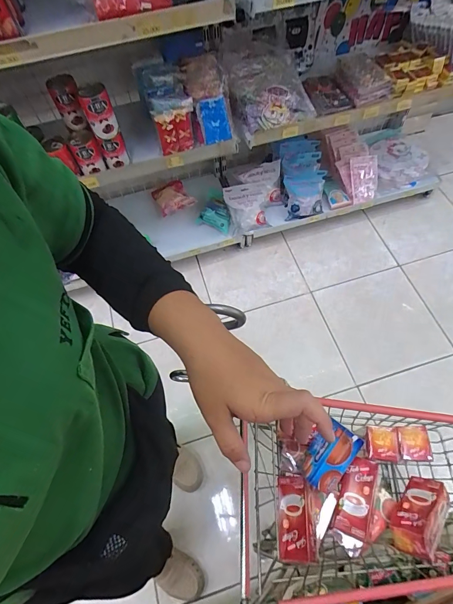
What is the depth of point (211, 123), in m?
0.987
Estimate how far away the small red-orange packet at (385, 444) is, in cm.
65.5
